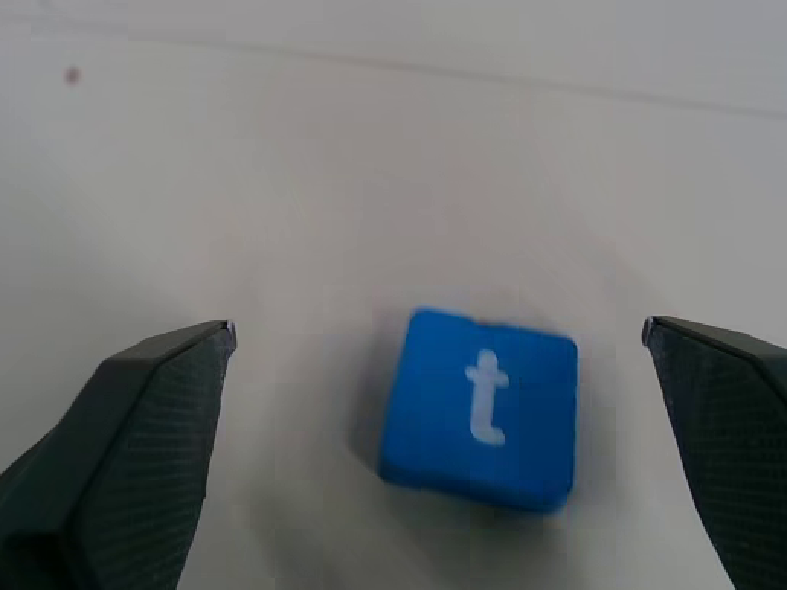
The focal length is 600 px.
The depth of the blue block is 0.10 m.
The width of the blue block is 0.03 m.
